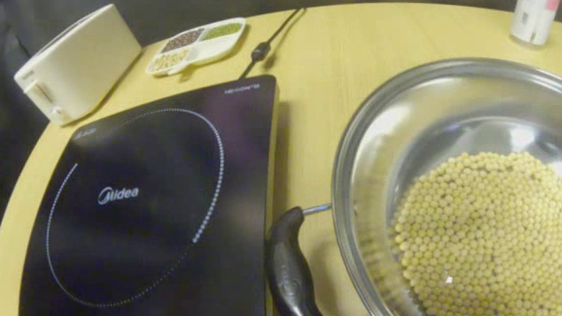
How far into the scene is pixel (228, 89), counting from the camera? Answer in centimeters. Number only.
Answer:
28.8
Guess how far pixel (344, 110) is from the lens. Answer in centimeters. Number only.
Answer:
32.0
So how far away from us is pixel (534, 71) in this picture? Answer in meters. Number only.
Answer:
0.185
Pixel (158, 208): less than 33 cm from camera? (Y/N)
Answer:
Y
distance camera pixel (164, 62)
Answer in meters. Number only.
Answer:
0.458
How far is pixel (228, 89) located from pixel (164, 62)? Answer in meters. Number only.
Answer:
0.243
